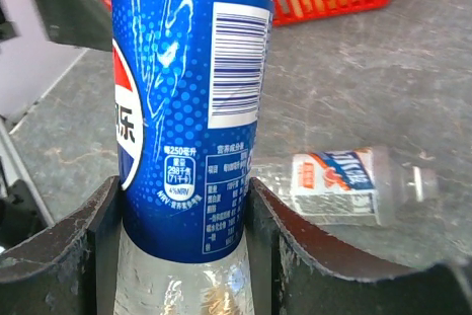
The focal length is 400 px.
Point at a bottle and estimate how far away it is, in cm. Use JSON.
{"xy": [357, 187], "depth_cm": 33.9}
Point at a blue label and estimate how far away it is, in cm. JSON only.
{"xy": [189, 47], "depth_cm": 10.3}
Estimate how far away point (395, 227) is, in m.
0.372
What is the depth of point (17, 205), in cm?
61.1
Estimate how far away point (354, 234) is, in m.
0.387
